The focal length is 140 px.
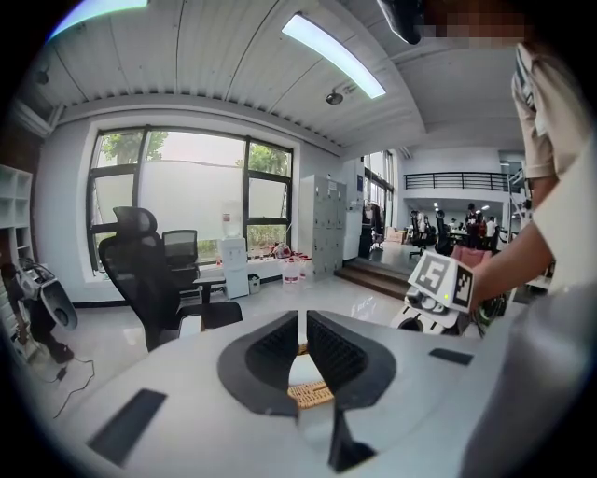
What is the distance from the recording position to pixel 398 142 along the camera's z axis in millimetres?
1963

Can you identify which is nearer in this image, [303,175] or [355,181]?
[303,175]

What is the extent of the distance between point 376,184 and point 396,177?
1937 mm

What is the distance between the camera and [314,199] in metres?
2.275

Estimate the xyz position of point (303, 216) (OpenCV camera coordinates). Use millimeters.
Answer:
(71, -423, 2515)

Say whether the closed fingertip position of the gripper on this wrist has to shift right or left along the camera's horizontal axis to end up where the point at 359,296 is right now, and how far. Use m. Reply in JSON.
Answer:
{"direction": "right", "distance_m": 0.922}

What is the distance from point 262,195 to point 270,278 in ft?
5.032

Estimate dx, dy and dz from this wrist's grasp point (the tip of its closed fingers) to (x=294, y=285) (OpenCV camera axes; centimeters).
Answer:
(-9.3, 67.3, 204.5)

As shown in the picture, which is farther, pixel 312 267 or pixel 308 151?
pixel 308 151

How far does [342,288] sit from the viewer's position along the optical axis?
88.43 inches

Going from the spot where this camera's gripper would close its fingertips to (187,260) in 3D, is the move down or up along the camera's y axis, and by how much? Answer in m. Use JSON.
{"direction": "down", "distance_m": 0.222}

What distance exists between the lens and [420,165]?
5237 millimetres

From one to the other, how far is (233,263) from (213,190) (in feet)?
4.164

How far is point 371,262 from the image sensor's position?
2.792m

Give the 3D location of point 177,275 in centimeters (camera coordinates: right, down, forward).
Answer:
(-149.7, 44.9, 137.4)

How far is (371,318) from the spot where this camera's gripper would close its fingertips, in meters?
1.874

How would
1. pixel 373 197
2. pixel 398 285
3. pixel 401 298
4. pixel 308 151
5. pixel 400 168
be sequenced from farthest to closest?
1. pixel 400 168
2. pixel 373 197
3. pixel 308 151
4. pixel 398 285
5. pixel 401 298

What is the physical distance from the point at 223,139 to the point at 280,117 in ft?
3.475

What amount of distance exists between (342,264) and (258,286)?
5.914 feet

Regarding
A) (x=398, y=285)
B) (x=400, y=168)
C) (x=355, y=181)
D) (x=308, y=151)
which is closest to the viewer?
(x=398, y=285)

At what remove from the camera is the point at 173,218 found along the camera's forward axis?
1722 millimetres

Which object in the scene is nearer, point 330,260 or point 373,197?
point 330,260

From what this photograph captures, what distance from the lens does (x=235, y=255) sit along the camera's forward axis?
1.770 m

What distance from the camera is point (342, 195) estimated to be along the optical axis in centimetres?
264.5

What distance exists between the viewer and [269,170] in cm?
248.9

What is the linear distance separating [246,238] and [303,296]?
1377 millimetres

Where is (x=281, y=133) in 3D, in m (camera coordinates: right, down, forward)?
(-0.331, -1.913, 2.156)
